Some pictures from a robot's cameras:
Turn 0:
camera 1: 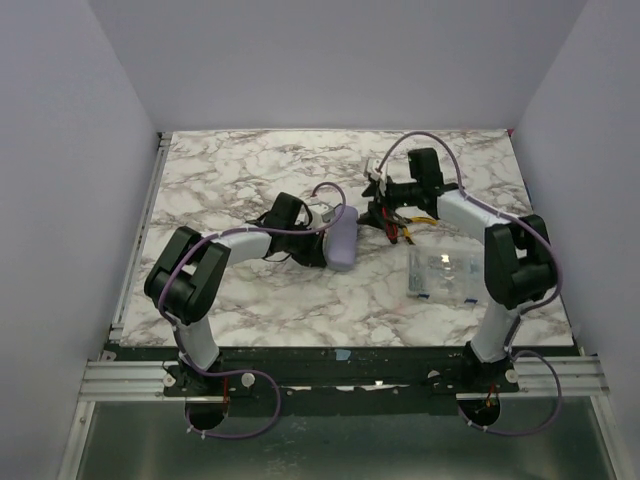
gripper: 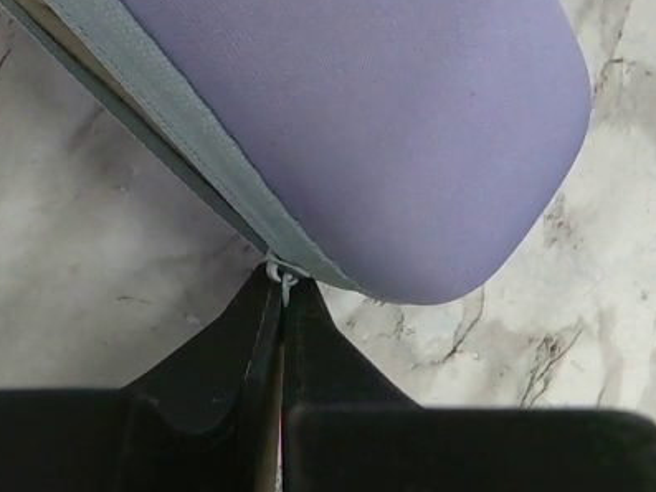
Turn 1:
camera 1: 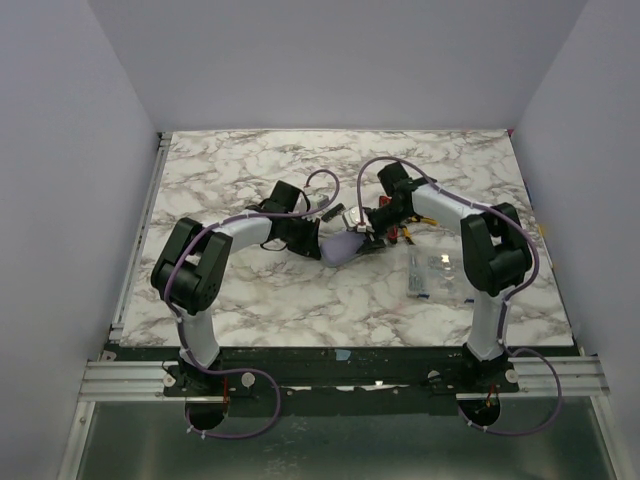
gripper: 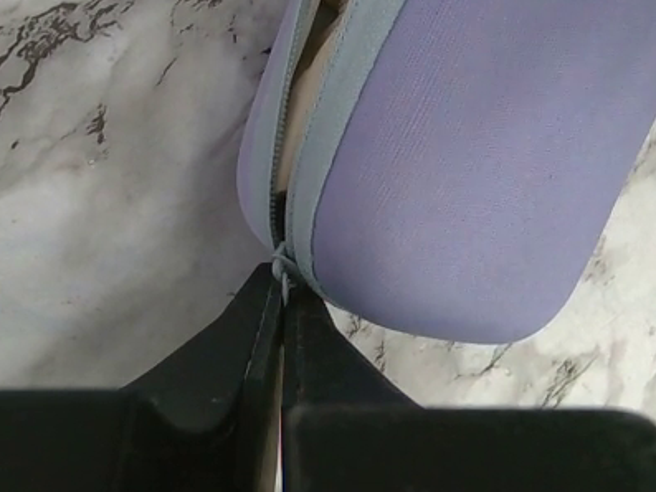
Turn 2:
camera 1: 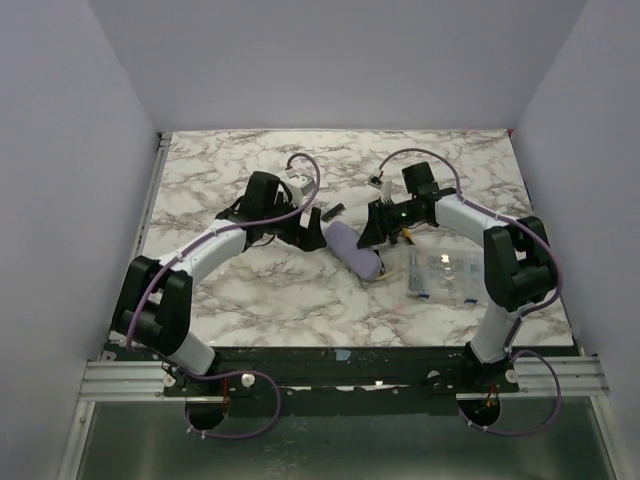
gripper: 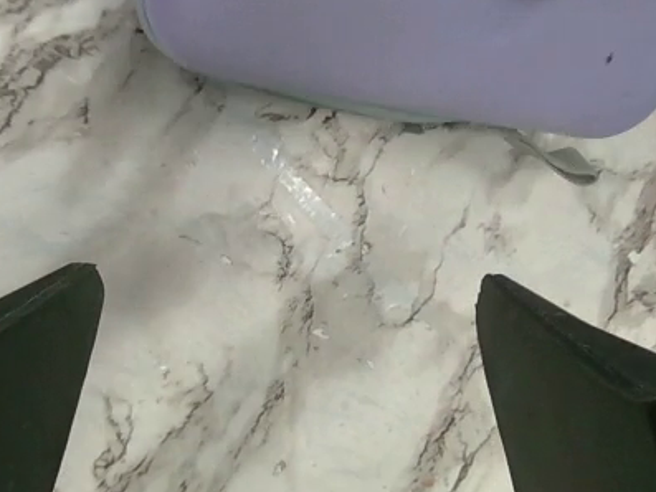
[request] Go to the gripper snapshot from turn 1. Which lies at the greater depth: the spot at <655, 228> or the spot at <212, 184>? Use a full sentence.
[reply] Depth comparison of the spot at <655, 228> and the spot at <212, 184>: the farther is the spot at <655, 228>.
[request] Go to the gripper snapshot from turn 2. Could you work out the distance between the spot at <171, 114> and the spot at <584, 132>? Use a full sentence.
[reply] A string stretched from the spot at <171, 114> to the spot at <584, 132> would measure 139 millimeters.
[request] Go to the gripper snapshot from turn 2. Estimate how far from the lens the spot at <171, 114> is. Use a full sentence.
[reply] Measured from the camera, the spot at <171, 114> is 210 millimeters away.
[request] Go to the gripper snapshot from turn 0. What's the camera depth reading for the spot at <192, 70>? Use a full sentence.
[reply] The camera sees the spot at <192, 70> at a depth of 90 millimeters.
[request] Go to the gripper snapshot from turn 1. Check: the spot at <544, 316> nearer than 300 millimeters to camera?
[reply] yes
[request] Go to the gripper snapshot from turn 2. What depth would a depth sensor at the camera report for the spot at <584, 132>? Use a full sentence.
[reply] Along the camera's viewing axis, the spot at <584, 132> is 218 millimeters out.
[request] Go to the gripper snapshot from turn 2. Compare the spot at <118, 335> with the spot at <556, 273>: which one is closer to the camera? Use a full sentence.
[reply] Of the spot at <118, 335> and the spot at <556, 273>, the one in front from the camera's view is the spot at <118, 335>.
